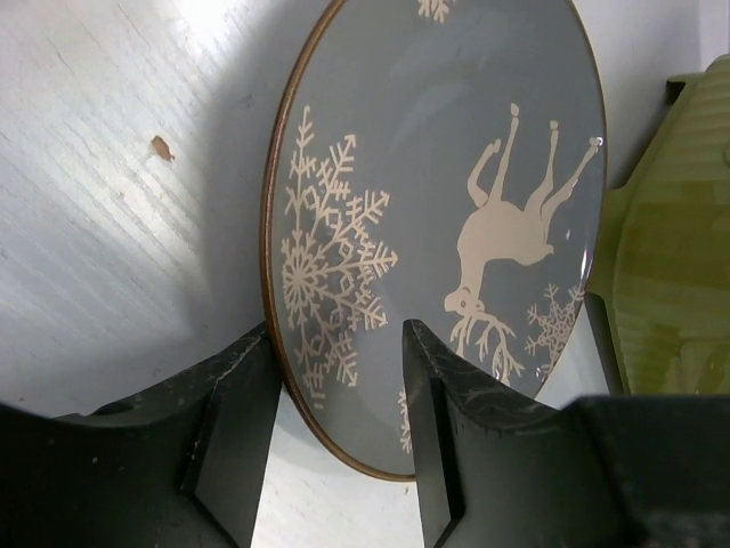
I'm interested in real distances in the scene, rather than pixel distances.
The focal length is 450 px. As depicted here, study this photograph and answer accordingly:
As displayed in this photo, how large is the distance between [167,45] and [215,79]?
0.046 ft

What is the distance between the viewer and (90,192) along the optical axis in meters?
0.109

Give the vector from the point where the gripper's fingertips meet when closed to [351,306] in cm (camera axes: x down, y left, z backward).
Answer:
(-0.7, -0.4, -0.8)

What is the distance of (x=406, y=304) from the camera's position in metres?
0.179

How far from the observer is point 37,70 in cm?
9.8

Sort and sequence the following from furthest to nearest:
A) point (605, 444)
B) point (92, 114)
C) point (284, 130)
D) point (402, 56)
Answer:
point (402, 56)
point (284, 130)
point (92, 114)
point (605, 444)

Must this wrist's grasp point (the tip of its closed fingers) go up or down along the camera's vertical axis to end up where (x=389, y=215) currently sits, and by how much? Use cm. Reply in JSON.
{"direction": "up", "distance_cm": 4.0}

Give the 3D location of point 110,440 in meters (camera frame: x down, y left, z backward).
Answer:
(0.018, 0.027, -0.049)

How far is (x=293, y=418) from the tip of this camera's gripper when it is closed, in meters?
0.041

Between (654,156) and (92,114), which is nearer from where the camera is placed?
(92,114)

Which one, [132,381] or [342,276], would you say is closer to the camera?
[132,381]

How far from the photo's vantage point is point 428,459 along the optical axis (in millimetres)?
92

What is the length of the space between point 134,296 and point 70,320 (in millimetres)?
16

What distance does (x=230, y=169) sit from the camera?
5.16 inches

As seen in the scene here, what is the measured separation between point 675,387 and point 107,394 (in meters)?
0.351

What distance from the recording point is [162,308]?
0.411 feet

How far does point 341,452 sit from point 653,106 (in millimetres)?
344

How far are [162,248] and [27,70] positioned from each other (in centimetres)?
4.9

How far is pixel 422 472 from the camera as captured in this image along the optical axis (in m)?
0.101

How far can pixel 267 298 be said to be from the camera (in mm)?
127

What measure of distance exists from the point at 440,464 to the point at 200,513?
43mm

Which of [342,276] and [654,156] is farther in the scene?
[654,156]

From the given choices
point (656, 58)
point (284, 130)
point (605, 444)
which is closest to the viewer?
point (605, 444)

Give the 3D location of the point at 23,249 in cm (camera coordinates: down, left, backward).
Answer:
(-0.7, 7.7, -10.3)

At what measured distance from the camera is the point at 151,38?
0.112 m

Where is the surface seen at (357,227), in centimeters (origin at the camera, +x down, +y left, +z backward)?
(-1.7, 0.0, -15.4)

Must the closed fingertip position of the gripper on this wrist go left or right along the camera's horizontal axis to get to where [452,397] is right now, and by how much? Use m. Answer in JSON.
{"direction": "right", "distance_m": 0.023}
